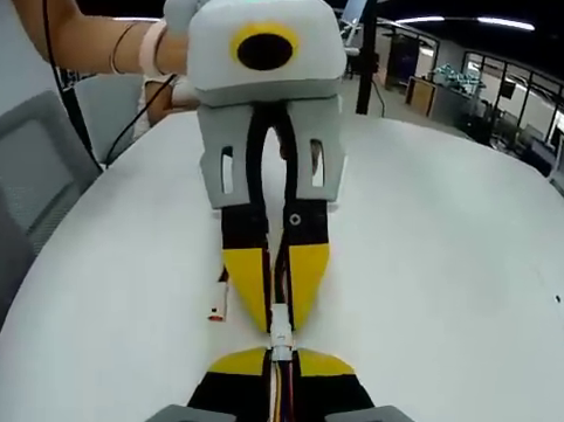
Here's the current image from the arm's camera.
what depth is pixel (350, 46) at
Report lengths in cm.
Pixel (350, 46) sits about 43 centimeters away.
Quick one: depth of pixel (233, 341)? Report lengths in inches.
5 inches, roughly.
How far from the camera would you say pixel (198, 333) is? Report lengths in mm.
Somewhere near 128 millimeters.
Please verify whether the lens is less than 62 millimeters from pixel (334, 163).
no
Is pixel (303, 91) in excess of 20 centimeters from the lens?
no
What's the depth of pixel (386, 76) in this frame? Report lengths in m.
Somewhere near 4.64 meters.
